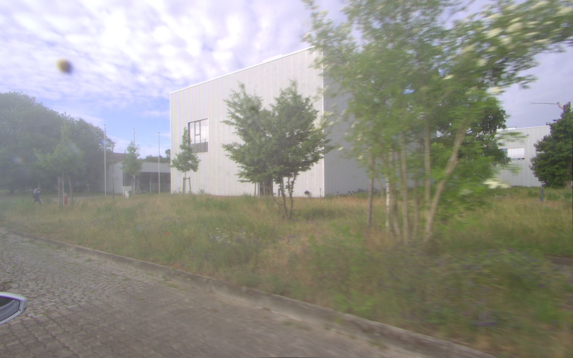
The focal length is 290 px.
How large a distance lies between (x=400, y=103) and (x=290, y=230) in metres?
3.93

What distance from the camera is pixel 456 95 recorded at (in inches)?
141

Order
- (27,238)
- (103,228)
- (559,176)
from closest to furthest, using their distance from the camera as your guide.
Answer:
(103,228), (27,238), (559,176)

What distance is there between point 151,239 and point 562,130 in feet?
179

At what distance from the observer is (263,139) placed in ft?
28.0

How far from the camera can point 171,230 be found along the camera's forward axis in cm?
642

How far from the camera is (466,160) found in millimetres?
3560

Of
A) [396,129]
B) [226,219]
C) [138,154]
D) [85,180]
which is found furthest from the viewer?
[85,180]

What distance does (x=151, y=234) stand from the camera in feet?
21.9

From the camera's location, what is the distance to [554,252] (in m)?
5.41

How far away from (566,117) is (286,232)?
53216 mm

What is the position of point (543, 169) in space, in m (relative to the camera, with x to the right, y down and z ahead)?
(37.89, -2.13, 43.32)

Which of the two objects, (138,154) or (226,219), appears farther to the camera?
(138,154)

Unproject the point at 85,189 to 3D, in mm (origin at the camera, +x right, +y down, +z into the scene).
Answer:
(-38579, 870, 56251)

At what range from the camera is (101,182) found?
56832mm

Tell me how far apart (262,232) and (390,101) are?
3663 millimetres

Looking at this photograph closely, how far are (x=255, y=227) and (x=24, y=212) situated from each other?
16.0 metres

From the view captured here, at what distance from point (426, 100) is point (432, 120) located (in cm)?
64

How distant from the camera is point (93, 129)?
56308 millimetres

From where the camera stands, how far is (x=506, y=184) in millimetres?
3580

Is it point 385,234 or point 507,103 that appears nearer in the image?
point 507,103

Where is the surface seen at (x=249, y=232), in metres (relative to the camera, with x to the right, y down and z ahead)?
(-0.81, 1.01, 6.34)
